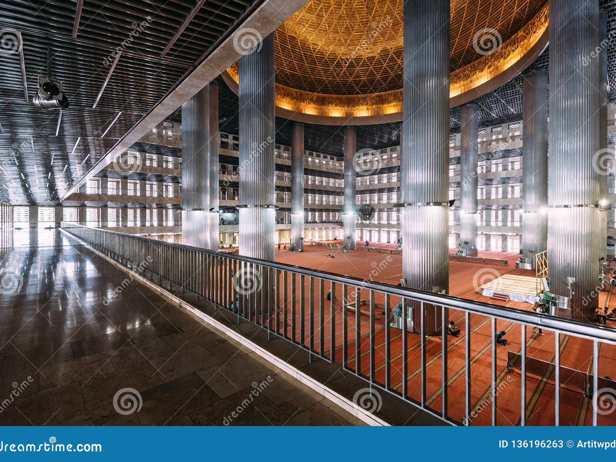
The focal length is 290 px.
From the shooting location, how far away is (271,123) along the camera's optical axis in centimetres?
997

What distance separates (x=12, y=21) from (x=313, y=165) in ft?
138

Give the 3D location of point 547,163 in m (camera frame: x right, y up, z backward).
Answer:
(15.86, 4.51, -19.47)

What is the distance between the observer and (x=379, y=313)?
408 inches

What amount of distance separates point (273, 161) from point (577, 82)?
34.3 ft

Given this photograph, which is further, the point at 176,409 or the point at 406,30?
the point at 406,30

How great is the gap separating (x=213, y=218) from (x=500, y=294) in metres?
14.9

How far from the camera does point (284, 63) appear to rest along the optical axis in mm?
25136

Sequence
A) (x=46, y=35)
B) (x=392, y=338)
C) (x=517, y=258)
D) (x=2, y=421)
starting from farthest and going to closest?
(x=517, y=258)
(x=392, y=338)
(x=46, y=35)
(x=2, y=421)

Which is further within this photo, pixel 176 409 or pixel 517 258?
pixel 517 258

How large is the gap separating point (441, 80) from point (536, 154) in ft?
49.1

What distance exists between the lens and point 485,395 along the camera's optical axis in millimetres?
4722

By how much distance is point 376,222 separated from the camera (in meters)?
45.7

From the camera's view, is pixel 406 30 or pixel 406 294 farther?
pixel 406 30

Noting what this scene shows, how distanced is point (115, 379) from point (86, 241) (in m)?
19.3

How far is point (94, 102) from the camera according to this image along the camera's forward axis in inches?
231

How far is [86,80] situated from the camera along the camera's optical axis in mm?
4878

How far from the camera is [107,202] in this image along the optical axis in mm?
28681

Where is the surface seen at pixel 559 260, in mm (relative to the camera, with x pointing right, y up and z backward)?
(8871, -1039, -10338)

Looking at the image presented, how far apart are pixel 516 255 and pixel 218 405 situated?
35426 millimetres

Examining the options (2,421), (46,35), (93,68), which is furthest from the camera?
(93,68)

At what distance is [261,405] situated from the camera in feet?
8.02

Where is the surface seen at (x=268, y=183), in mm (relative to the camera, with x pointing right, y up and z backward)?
(-1334, 1630, -9959)
